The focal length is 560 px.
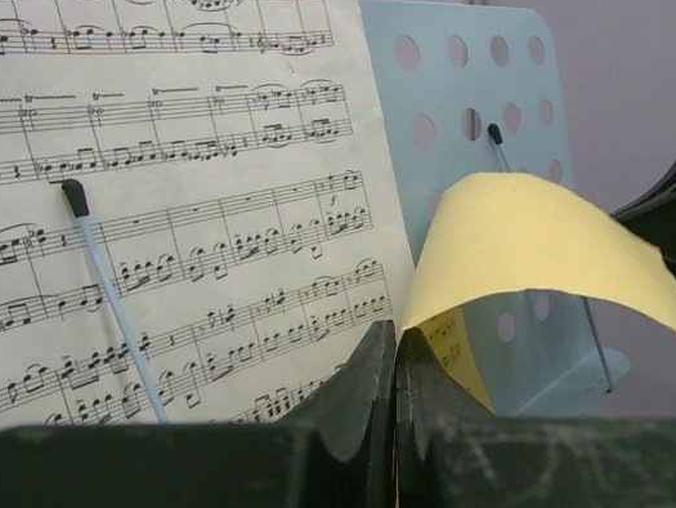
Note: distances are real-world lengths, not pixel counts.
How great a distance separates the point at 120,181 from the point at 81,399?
0.078 metres

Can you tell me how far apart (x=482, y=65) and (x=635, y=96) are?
0.560 metres

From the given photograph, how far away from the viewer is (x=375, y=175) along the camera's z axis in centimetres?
26.9

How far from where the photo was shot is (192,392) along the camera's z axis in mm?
224

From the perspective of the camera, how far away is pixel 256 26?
241 mm

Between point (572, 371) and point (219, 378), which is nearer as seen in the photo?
point (219, 378)

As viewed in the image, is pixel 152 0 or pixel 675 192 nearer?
pixel 152 0

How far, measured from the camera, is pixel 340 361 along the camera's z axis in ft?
0.849

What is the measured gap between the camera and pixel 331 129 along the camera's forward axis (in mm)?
258

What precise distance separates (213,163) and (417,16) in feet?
0.509

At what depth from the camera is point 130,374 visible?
0.210 meters

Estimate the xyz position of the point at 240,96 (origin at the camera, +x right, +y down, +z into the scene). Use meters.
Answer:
(-0.039, -0.065, 0.237)

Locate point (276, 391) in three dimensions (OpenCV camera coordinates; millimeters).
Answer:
(-26, 59, 242)

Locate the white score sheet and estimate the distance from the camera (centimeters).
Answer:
(115, 148), 21.1 centimeters

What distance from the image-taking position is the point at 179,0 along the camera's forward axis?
22.6cm

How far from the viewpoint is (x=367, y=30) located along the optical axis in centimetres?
28.6

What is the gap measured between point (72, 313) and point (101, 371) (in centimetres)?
2.3

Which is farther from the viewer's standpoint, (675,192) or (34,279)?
(675,192)
